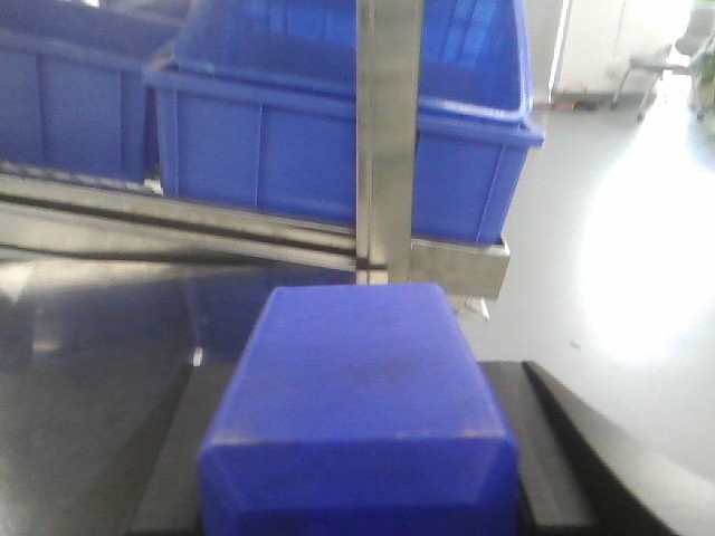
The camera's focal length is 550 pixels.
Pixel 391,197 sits 65 cm from the camera.
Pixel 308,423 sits 7 cm from the camera.
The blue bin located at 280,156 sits 71 cm from the camera.
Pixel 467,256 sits 72 cm from the camera.
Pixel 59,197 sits 71 cm from the camera.
